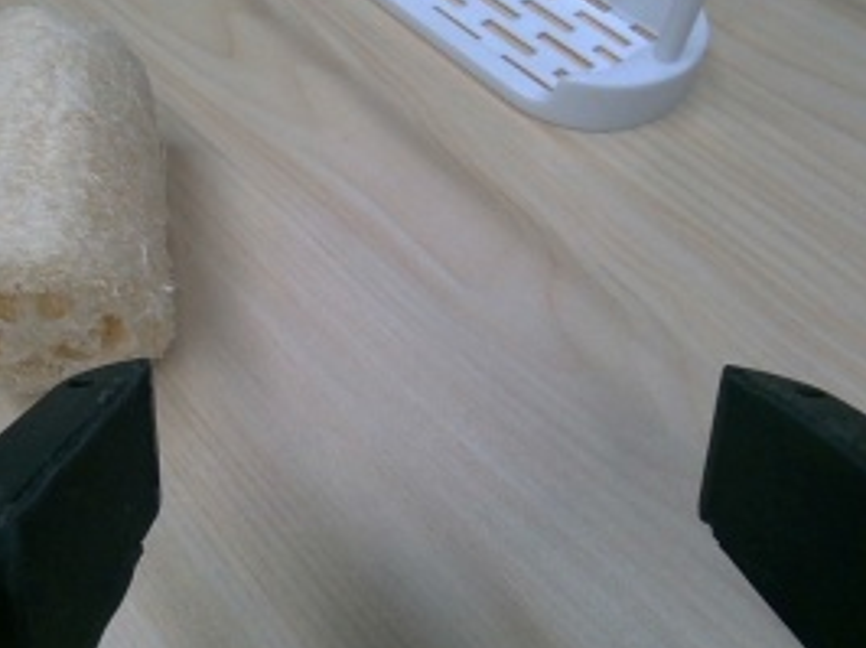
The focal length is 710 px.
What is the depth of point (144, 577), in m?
0.143
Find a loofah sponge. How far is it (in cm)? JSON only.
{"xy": [37, 284], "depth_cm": 12.7}
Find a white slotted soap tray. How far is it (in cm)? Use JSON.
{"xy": [551, 27], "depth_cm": 22.9}
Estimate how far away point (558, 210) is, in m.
0.192
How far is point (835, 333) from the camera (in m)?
0.173
